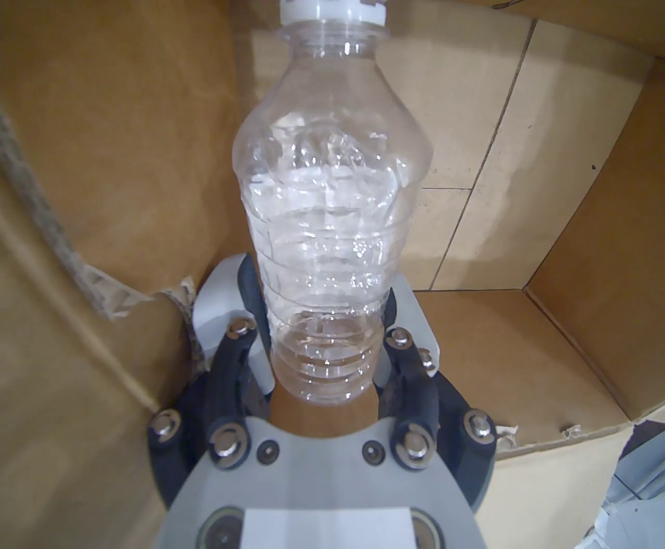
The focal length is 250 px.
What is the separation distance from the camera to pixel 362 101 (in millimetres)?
68

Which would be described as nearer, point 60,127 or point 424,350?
point 60,127

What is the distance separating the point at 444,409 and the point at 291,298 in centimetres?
6.3

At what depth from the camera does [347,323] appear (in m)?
0.10

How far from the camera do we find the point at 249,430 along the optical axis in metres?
0.06

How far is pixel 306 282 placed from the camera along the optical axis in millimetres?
91

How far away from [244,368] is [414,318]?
2.63 inches

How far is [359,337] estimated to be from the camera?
0.355 ft

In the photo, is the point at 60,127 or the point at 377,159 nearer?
the point at 60,127

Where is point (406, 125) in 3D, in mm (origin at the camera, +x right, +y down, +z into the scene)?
(25, -45, 73)

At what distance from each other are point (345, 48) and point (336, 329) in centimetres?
9.4

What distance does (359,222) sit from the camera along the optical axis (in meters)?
0.08

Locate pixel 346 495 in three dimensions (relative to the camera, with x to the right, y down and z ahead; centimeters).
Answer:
(0.5, 4.7, 5.1)

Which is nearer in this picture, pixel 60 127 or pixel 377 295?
pixel 60 127

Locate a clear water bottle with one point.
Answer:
(332, 208)

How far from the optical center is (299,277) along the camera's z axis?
3.57 inches

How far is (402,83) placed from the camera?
0.549ft

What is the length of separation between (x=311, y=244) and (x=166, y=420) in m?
0.07
